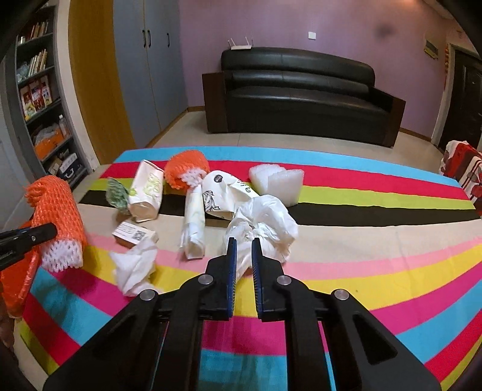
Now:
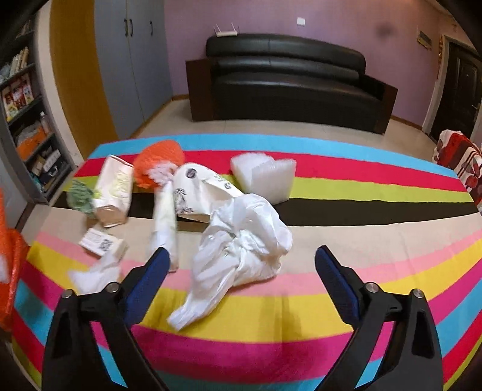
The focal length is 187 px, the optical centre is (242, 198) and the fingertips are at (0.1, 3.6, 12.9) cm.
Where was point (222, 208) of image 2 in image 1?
[244, 205]
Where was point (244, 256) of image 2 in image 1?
[261, 242]
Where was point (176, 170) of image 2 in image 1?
[204, 175]
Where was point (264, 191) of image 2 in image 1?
[278, 195]
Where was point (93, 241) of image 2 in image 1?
[127, 232]
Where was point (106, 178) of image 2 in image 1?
[140, 180]
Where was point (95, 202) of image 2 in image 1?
[131, 199]
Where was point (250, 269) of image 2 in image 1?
[265, 254]
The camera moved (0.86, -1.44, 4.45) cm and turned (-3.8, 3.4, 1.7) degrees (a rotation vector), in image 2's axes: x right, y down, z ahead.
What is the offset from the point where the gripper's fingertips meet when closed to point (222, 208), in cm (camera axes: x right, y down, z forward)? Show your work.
Match in image 1: (244, 205)
Lens distortion: small
Without the rotation = (244, 205) rotated by (3.8, -3.4, -1.7) degrees = (233, 193)
Disparity in y = 193 − 208 = -15 px
Pixels from centre = 193 − 198 = -5 px
Depth = (focal length × move down − pixels from centre × move ahead) / disparity = (187 × (-1.44) − (-5) × 4.45) / (-15) = (-269.28 − (-22.25)) / (-15) = -247.03 / (-15) = 16.5 cm
Right of the camera = (x − centre x) × depth / focal length = (222 − 242) × 16.5 / 187 = -1.8 cm
Down from the camera = (y − centre y) × depth / focal length = (208 − 198) × 16.5 / 187 = 0.9 cm
Offset = (right, down, depth) − fingertips = (-1.8, 0.9, 16.5) − (0.1, 3.6, 12.9) = (-1.9, -2.7, 3.6) cm
Would closing now pinch that exact spot? no
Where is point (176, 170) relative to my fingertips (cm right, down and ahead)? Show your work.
Match in image 1: (204, 175)
Lens distortion: too large to triangulate
Depth by eye ≈ 20.5 cm
Right of the camera ≈ -7.7 cm
Down from the camera ≈ -3.3 cm
Offset = (right, down, depth) − fingertips = (-7.7, -3.3, 20.5) − (0.1, 3.6, 12.9) = (-7.8, -6.9, 7.6) cm
Would closing now pinch that exact spot? no
